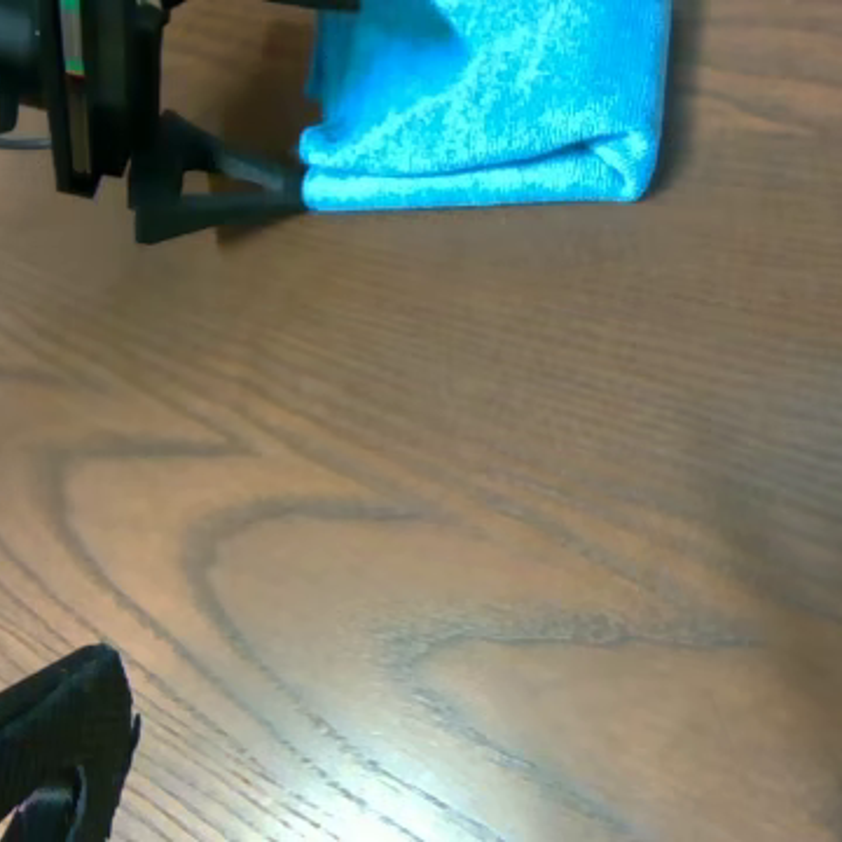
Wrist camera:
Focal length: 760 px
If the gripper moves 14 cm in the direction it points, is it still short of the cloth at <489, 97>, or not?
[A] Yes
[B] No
[A]

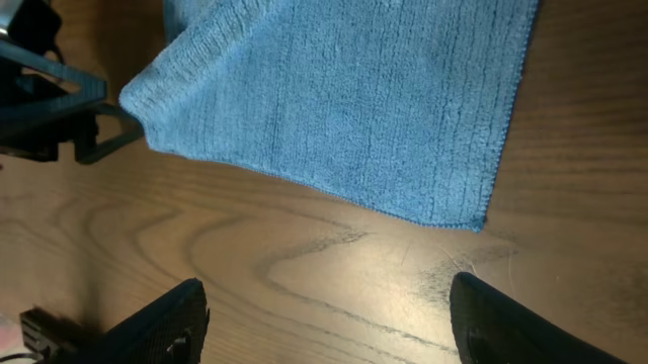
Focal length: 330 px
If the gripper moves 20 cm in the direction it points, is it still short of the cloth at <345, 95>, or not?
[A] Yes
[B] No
[B]

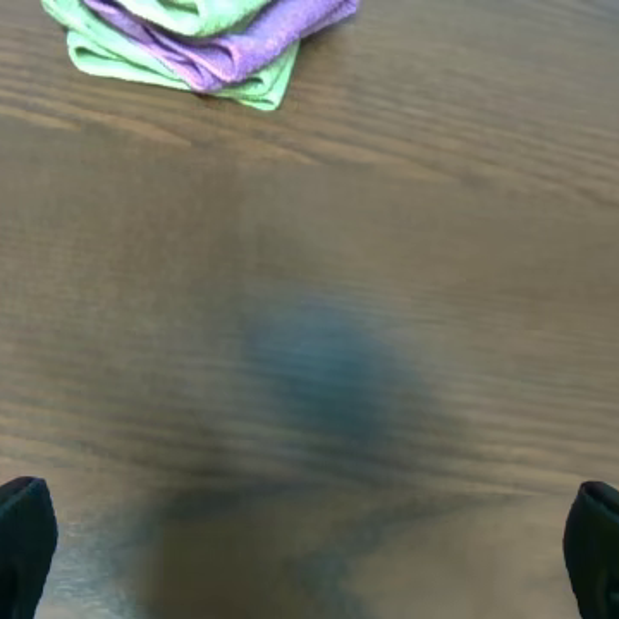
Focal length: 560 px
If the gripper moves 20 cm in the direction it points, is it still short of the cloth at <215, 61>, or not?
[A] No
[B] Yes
[B]

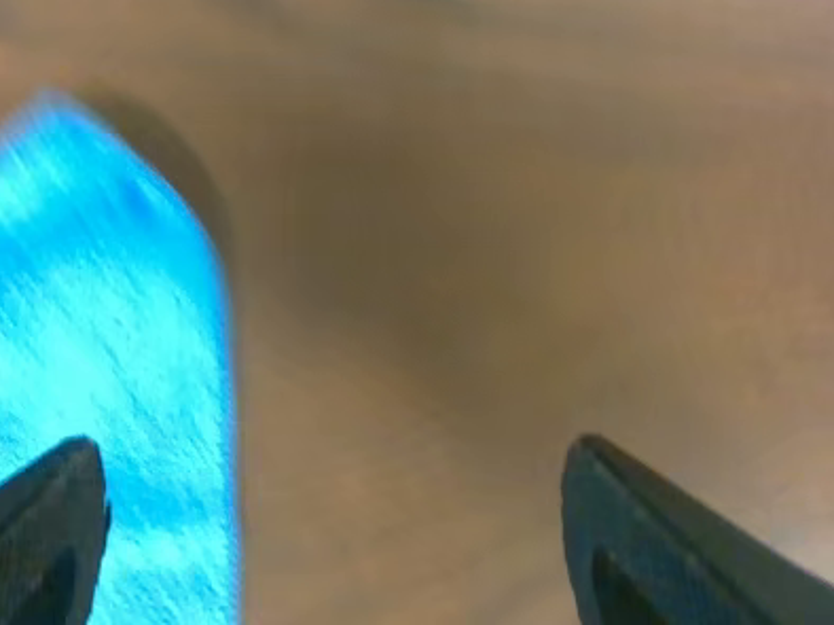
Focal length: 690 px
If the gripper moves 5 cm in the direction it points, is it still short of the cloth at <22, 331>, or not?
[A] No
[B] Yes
[B]

